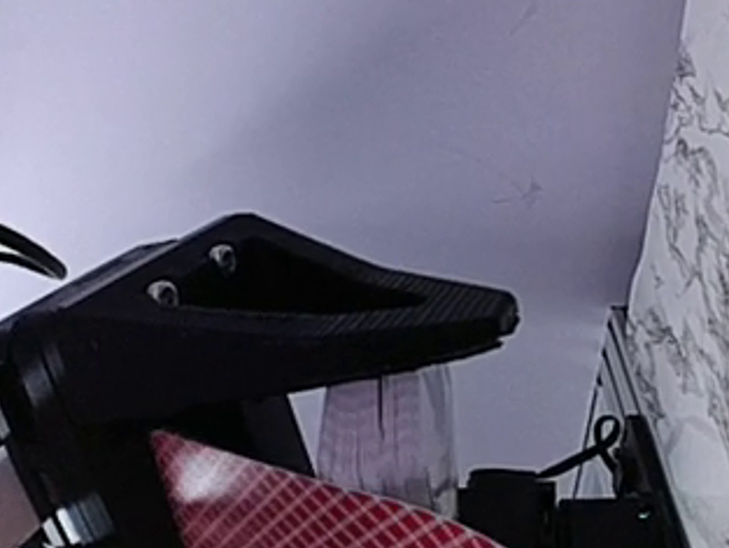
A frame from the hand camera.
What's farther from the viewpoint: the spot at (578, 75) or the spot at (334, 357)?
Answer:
spot at (578, 75)
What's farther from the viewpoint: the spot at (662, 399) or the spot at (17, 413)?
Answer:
spot at (662, 399)
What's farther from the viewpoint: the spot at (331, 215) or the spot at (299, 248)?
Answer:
spot at (331, 215)
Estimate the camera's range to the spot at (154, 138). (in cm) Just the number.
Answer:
59.8
